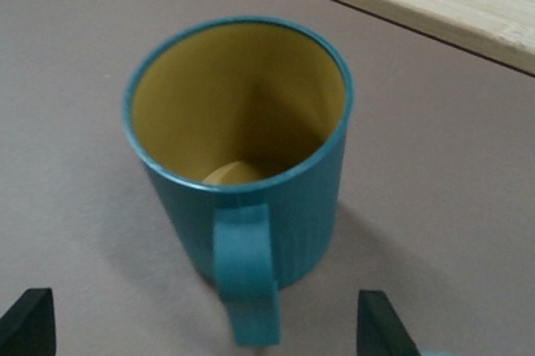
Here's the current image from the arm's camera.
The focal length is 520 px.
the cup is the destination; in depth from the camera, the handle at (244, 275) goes farther
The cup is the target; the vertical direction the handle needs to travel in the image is up.
